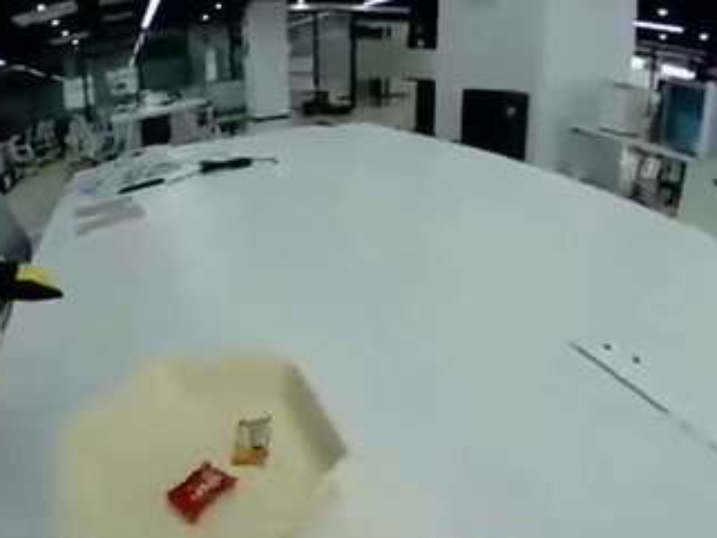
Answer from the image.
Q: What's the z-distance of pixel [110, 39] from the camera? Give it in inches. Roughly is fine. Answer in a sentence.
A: The camera is separated from pixel [110, 39] by 219 inches.
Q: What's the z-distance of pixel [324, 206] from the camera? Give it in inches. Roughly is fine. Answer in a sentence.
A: The camera is separated from pixel [324, 206] by 33 inches.
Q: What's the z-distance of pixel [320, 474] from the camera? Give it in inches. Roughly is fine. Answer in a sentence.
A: The camera is separated from pixel [320, 474] by 11 inches.
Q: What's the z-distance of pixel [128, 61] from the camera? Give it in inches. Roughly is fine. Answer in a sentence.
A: The camera is separated from pixel [128, 61] by 227 inches.
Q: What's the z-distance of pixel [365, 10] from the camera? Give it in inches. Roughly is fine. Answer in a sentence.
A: The camera is separated from pixel [365, 10] by 249 inches.
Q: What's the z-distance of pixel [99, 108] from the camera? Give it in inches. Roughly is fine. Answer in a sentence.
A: The camera is separated from pixel [99, 108] by 226 inches.
